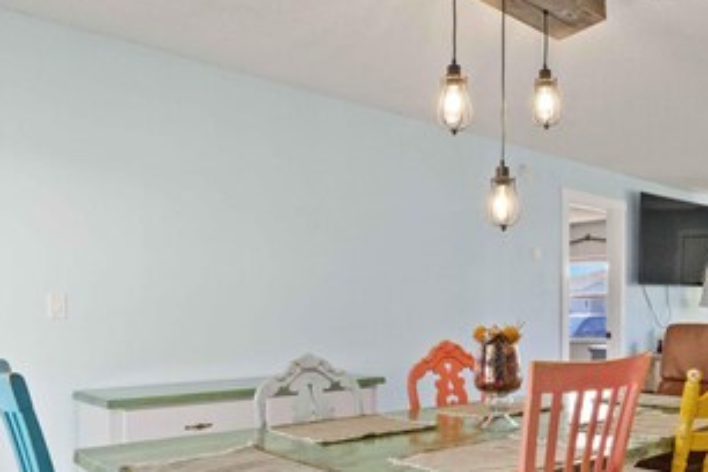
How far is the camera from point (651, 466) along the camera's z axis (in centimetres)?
292

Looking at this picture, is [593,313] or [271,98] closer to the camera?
[271,98]

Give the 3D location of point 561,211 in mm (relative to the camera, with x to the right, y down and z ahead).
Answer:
(1654, -190, 5589)

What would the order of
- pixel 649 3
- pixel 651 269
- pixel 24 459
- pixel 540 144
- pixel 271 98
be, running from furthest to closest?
1. pixel 651 269
2. pixel 540 144
3. pixel 271 98
4. pixel 649 3
5. pixel 24 459

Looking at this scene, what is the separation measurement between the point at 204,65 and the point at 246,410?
67.1 inches

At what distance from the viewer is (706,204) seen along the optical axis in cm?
700

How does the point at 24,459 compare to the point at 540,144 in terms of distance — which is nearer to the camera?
the point at 24,459

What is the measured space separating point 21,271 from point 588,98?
9.67 ft

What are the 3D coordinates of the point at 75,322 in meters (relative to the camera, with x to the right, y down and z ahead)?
(-1.20, 0.40, 3.33)

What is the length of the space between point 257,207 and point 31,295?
45.9 inches

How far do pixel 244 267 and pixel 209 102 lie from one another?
0.82 meters

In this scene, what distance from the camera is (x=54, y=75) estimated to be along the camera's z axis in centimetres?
339

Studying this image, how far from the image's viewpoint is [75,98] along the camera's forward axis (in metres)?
3.43

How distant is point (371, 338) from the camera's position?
169 inches

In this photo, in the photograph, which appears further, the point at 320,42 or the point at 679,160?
the point at 679,160

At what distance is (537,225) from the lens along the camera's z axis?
5417mm

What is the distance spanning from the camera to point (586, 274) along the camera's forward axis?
27.0 ft

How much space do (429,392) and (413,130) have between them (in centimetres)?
168

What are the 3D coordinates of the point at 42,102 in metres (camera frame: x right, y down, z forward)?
(-1.28, -0.53, 3.35)

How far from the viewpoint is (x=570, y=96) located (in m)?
3.98

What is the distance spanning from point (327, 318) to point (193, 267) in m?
0.83

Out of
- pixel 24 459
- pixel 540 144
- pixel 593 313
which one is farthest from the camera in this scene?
pixel 593 313

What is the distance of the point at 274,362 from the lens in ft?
12.8
